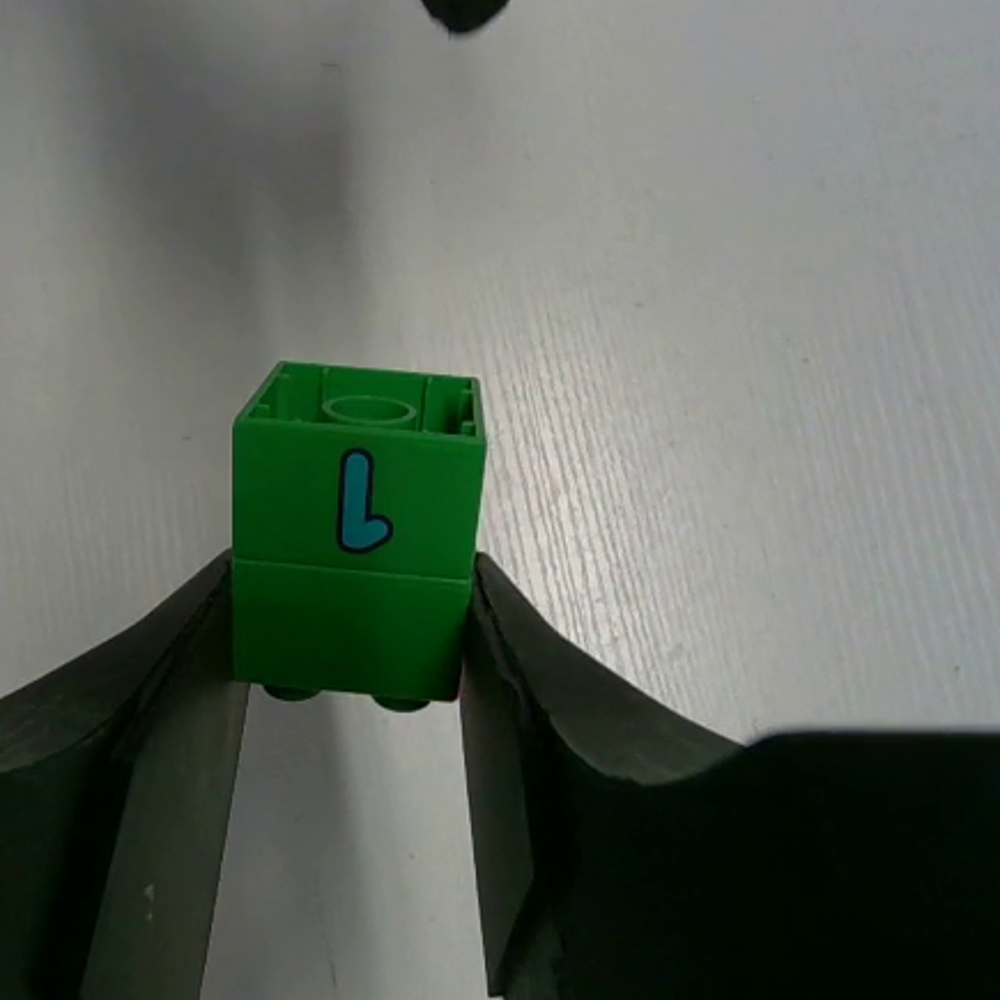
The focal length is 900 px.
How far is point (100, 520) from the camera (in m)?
0.29
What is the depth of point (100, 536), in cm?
29.3
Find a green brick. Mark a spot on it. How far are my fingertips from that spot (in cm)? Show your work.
Where the fingertips would meet: pixel (355, 574), depth ≈ 14.9 cm
Green brick: pixel (359, 465), depth ≈ 11.2 cm
Forward = object depth - fingertip depth = 11.2 - 14.9 = -3.7 cm
Right of the fingertips ≈ 0.2 cm
Down from the fingertips ≈ -1.8 cm
Straight-line distance = √(forward² + right² + down²) = √((-3.7)² + 0.2² + (-1.8)²) = 4.1 cm
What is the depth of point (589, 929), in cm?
6.0
